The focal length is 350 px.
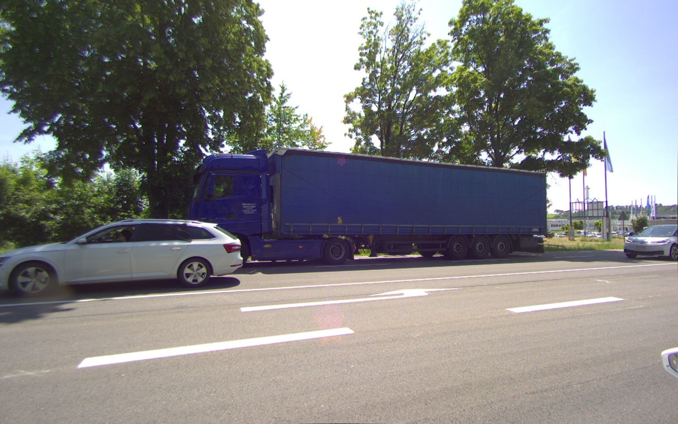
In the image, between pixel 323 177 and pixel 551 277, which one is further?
pixel 323 177

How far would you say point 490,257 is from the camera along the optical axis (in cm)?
1502

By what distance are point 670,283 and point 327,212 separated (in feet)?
32.0

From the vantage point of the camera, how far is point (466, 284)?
8.05m

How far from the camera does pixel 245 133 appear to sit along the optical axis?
18.2 m

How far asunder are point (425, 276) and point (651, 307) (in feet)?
15.0

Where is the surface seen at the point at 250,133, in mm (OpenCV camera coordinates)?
(-4995, -4287, 19047)

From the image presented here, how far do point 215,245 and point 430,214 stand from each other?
371 inches

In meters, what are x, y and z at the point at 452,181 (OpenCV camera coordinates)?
(4.85, -1.40, 15.17)

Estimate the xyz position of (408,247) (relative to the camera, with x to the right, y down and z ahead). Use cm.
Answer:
(274, 131, 1429)

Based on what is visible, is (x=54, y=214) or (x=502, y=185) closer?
(x=502, y=185)

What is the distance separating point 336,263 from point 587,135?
23.7 meters

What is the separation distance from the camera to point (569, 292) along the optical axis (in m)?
7.35

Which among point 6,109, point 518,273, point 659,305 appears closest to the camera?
point 659,305

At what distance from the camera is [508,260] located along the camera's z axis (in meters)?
13.6

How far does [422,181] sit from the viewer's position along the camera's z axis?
14.5 m

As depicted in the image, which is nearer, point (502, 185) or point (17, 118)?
point (17, 118)

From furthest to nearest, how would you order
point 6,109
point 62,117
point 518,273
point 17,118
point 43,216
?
point 43,216, point 62,117, point 6,109, point 17,118, point 518,273

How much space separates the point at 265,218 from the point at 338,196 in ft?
9.22

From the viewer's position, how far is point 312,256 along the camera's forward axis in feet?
41.5

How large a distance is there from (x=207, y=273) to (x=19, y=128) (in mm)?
11037

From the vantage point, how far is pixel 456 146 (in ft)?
82.0

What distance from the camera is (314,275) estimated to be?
9.16 m
